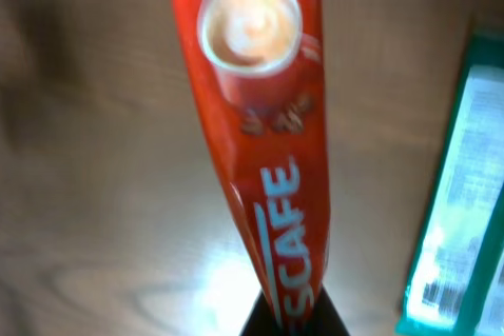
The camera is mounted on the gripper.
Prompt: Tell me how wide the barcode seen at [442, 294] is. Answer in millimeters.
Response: 36 mm

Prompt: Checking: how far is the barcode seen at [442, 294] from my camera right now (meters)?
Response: 0.330 m

